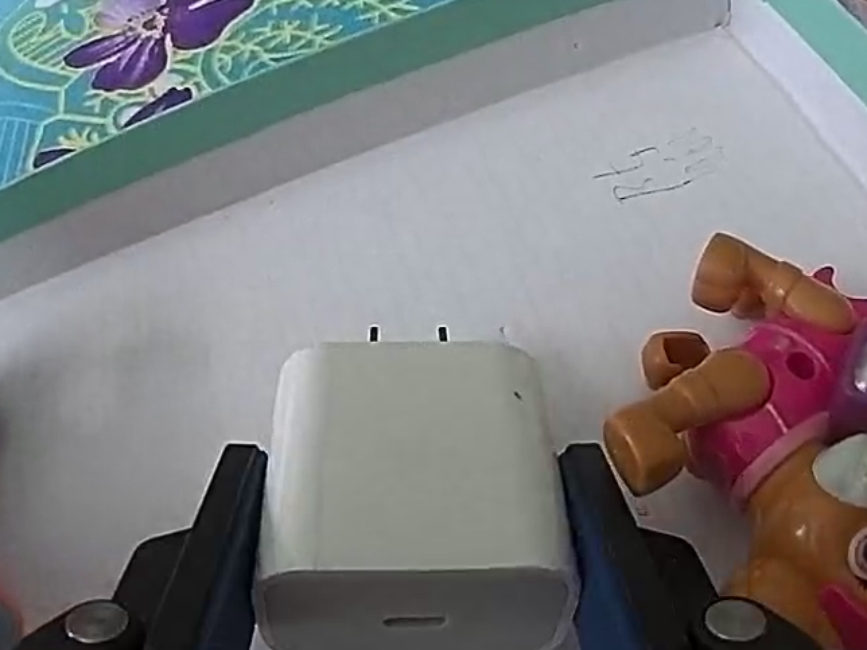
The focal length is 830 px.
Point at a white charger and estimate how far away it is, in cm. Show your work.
Pixel: (411, 536)
Opposite edges: (264, 499), (561, 502)
Size in the image = sqrt((561 - 264)**2 + (502 - 499)**2) = 297 px
True size ~ 3.8 cm
Depth = focal length * true size / size in the image = 830 * 3.8 / 297 = 10.6 cm
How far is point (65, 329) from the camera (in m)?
0.184
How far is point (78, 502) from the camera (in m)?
0.155
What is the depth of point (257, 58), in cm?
22.6
